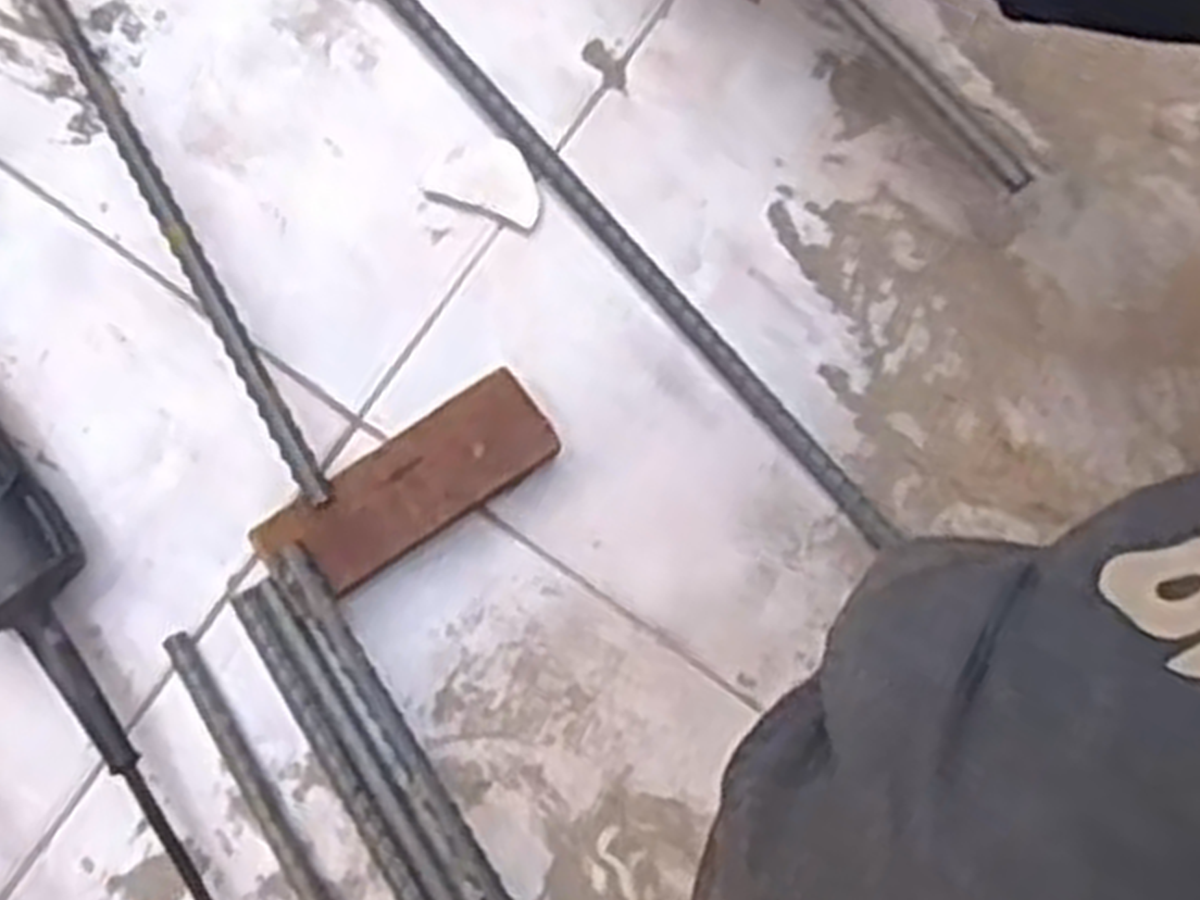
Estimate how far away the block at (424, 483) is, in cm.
61.6
